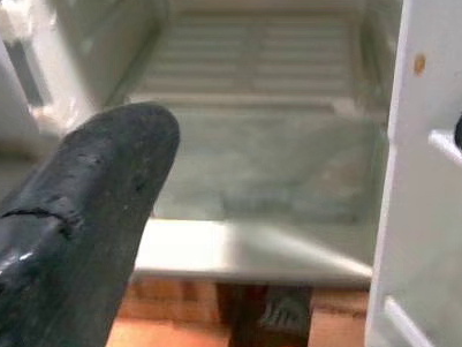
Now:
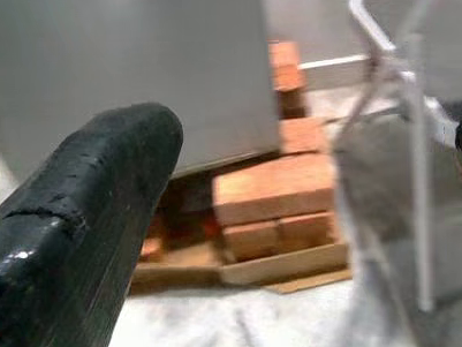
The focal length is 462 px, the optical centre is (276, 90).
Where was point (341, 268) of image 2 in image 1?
out of view
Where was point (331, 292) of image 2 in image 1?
out of view
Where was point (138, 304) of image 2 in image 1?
out of view
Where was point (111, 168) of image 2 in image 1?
on the gripper
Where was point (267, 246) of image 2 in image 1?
out of view
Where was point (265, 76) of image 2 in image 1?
hidden
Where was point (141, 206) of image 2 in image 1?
on the gripper
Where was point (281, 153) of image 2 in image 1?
hidden
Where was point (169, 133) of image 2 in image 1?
on the gripper
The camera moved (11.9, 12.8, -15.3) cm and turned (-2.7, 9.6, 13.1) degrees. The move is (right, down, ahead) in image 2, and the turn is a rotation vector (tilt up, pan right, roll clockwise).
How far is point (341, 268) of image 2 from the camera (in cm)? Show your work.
In image 1: out of view, so can't triangulate
Depth by eye ≈ 85.1 cm
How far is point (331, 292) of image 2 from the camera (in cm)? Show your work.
In image 1: out of view, so can't triangulate
Depth by eye ≈ 82.5 cm
